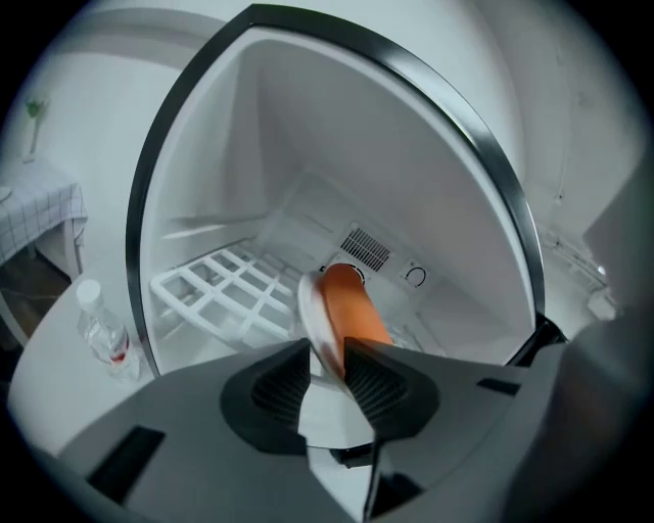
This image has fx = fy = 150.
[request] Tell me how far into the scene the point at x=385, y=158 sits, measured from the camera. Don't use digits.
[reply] Eight centimetres.
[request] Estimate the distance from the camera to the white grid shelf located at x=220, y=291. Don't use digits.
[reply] Eleven centimetres.
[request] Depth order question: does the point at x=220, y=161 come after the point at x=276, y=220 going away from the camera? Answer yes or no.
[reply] No.
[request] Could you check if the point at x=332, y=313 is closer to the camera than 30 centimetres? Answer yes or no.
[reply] Yes.
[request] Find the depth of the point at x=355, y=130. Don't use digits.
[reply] Seven centimetres.
